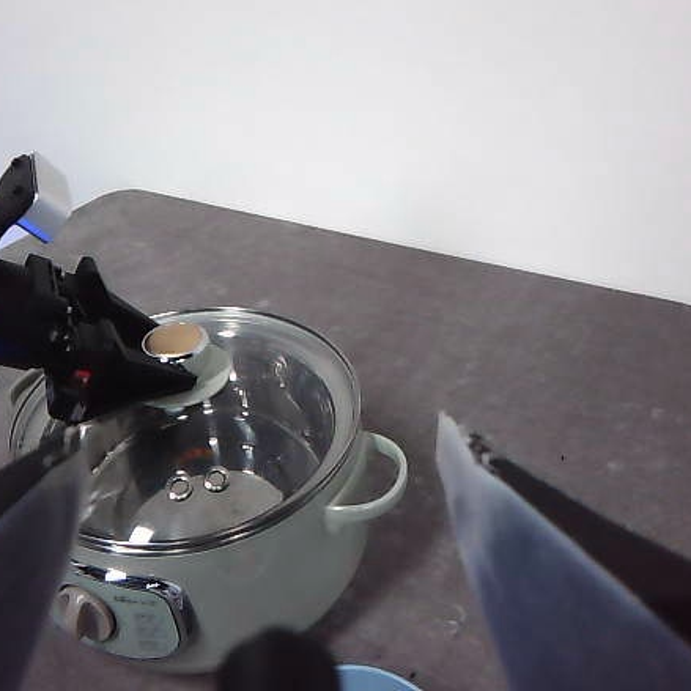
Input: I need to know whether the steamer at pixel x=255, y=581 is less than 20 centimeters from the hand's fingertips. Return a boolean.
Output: false
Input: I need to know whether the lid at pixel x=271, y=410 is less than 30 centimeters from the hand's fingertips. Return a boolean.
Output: false
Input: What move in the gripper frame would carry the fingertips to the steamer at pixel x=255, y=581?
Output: left 0.6 centimeters, down 21.9 centimeters, forward 20.8 centimeters
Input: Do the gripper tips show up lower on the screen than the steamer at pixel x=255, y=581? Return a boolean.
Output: false
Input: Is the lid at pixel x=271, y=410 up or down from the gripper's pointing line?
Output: down
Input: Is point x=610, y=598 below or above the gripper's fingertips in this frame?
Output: below
